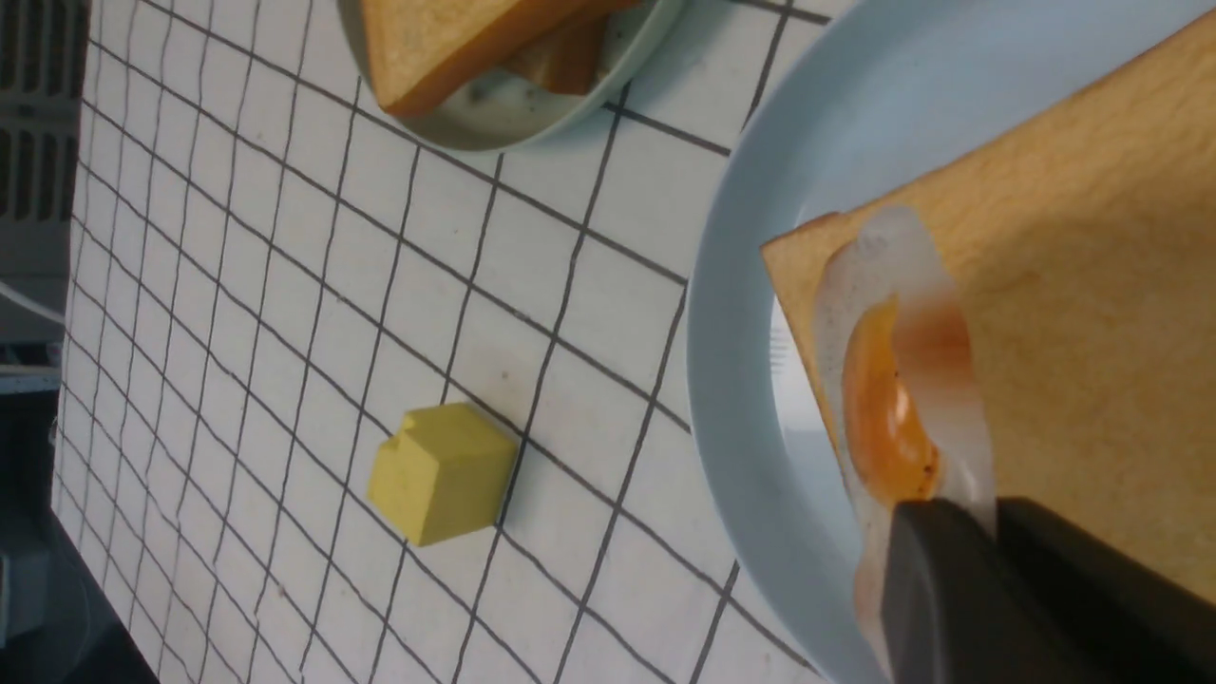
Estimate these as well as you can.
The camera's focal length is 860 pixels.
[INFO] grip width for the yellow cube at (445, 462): 2.0 inches
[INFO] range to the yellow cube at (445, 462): 11.8 inches
